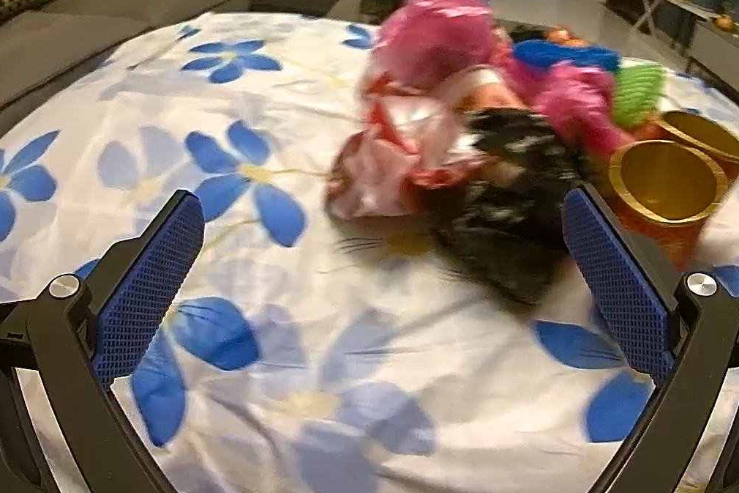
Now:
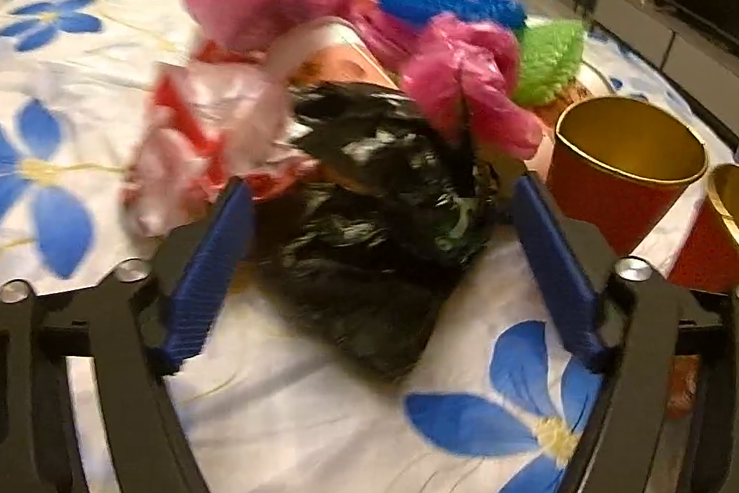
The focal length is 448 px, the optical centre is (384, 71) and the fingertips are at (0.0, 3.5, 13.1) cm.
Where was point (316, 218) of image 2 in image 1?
[475, 204]
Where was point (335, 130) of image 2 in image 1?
[500, 136]
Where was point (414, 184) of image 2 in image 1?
[551, 166]
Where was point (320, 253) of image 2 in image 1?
[481, 224]
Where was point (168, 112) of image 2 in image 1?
[378, 128]
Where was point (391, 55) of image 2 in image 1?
[524, 90]
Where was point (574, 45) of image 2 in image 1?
[657, 82]
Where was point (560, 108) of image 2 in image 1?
[642, 132]
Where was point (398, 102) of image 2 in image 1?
[538, 118]
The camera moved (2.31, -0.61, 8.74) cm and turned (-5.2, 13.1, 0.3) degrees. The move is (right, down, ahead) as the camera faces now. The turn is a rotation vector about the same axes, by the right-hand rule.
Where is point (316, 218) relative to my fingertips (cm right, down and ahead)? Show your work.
Same point in image 1: (475, 204)
Lens distortion: small
Corrected for the turn = (475, 204) rotated by (5.2, -13.1, -0.3) degrees = (371, 158)
Disparity in y = 158 − 218 = -60 px
Pixels from centre = 158 − 71 = 87 px
Depth = (focal length × move down − pixels from centre × move ahead) ÷ disparity = (448 × (-0.61) − 87 × 8.74) ÷ (-60) = (-273.28 − 760.38) ÷ (-60) = -1033.66 ÷ (-60) = 17.2 cm
Right of the camera ≈ -2.8 cm
Down from the camera ≈ 5.9 cm
Offset = (right, down, depth) − fingertips = (-2.8, 5.9, 17.2) − (0.0, 3.5, 13.1) = (-2.8, 2.4, 4.1) cm
Between the fingers? no
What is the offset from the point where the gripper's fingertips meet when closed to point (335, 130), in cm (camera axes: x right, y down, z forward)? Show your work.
Same point in image 1: (500, 136)
Lens distortion: too large to triangulate
Estimated depth ≈ 12.9 cm
Right of the camera = (x − centre x) × depth ÷ focal length = (335 − 384) × 12.9 ÷ 448 = -1.4 cm
Down from the camera = (y − centre y) × depth ÷ focal length = (130 − 71) × 12.9 ÷ 448 = 1.7 cm
Offset = (right, down, depth) − fingertips = (-1.4, 1.7, 12.9) − (0.0, 3.5, 13.1) = (-1.4, -1.8, -0.2) cm
Between the fingers? maybe
